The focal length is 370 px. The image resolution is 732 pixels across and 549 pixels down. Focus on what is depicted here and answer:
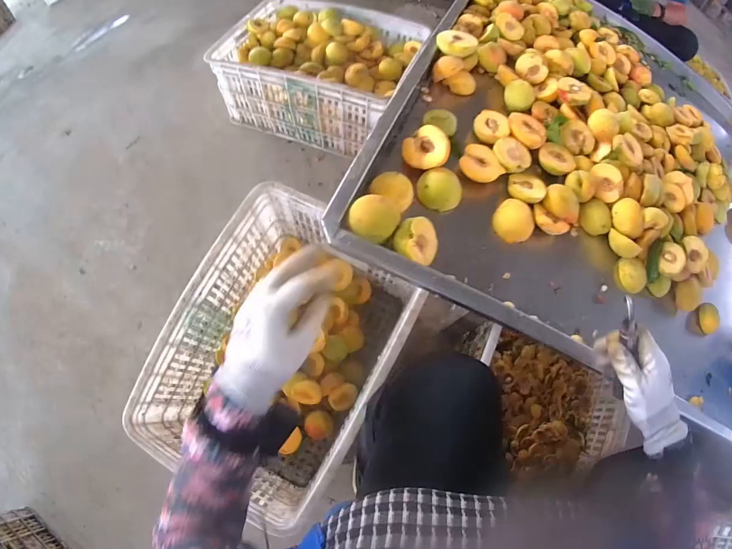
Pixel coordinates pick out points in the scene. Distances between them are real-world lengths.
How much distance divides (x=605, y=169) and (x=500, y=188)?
184 millimetres

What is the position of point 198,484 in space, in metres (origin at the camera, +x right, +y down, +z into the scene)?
(-0.165, 0.205, 0.291)

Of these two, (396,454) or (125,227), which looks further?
(125,227)

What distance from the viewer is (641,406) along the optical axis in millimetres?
281

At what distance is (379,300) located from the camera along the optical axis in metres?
0.867

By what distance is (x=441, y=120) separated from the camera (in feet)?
1.741

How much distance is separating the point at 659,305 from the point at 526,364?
1.045 feet

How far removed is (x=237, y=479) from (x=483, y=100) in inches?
27.81

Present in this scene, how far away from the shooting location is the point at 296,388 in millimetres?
677

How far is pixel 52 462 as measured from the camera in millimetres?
630

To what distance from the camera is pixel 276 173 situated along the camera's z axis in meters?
0.964

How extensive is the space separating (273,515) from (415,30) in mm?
1164

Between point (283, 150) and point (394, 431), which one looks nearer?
point (394, 431)

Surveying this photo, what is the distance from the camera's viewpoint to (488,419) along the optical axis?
0.380 m

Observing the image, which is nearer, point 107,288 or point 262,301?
point 262,301

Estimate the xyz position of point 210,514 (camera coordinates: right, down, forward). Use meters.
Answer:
(-0.155, 0.238, 0.283)

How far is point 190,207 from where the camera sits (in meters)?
0.923

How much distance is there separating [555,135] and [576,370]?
1.746 feet

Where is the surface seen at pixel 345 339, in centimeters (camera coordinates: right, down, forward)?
(-4.3, 13.8, 76.6)

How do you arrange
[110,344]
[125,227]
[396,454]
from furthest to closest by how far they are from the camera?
[125,227] → [110,344] → [396,454]

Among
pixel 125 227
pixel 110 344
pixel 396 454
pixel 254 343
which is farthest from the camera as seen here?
pixel 125 227

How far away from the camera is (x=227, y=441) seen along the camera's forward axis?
301 mm

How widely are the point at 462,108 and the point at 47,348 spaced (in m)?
1.206
